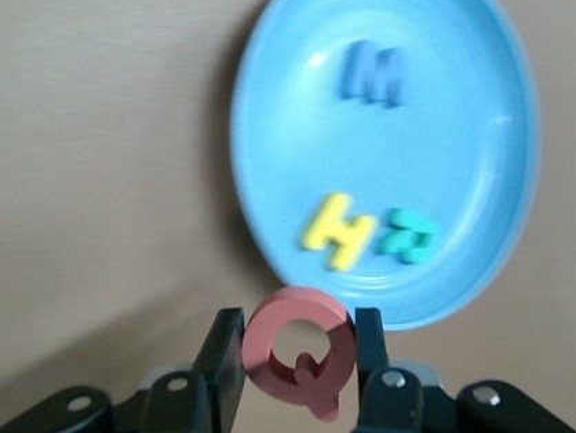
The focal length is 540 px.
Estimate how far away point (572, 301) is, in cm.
38.9
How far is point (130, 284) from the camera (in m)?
0.220
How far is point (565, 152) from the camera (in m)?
0.389
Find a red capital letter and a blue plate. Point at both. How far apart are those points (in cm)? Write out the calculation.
Red capital letter: at (259, 353), depth ≈ 15.1 cm
Blue plate: at (441, 82), depth ≈ 31.8 cm
Offset in the image plane ≈ 12.8 cm
Depth offset = 31.8 - 15.1 = 16.7 cm
Straight-line distance = sqrt(offset in the image plane^2 + depth offset^2) = sqrt(12.8^2 + 16.7^2) = 21.0 cm
